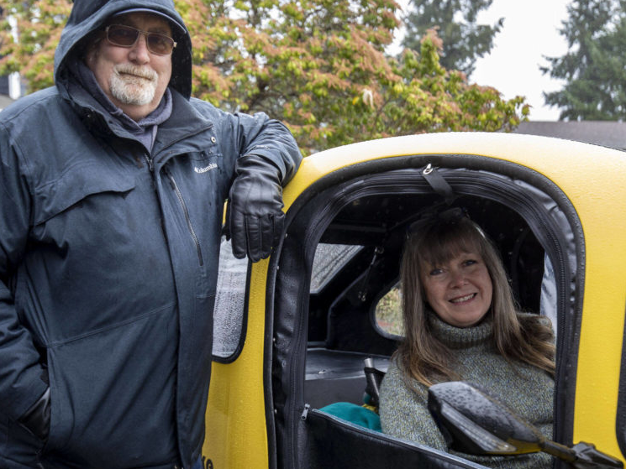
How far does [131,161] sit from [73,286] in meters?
0.38

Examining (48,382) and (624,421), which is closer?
(624,421)

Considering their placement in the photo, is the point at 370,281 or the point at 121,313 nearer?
the point at 121,313

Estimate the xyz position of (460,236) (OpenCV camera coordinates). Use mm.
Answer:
(491, 6, 2380)

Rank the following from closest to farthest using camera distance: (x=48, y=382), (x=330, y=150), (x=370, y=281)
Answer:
(x=48, y=382), (x=330, y=150), (x=370, y=281)

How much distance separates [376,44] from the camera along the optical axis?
848cm

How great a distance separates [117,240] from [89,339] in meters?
0.26

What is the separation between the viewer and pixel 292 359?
6.54ft

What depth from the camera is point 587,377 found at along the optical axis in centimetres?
145

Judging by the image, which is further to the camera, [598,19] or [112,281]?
[598,19]

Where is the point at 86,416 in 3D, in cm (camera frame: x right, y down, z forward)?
(-57, 46, 173)

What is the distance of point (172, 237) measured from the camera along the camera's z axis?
1.86 metres

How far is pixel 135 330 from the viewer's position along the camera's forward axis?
178 centimetres

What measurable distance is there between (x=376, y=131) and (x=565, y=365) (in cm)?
642

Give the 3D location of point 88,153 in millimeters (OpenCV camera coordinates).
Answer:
(-600, -216, 1841)

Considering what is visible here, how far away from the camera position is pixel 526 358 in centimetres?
228

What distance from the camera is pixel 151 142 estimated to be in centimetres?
198

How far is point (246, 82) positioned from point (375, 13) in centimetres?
183

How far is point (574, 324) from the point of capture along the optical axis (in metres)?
1.49

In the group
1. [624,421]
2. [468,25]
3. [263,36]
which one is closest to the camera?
[624,421]

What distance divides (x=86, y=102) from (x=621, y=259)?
1.37 meters

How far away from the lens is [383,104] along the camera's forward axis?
305 inches

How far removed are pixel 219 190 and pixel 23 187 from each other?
592 millimetres
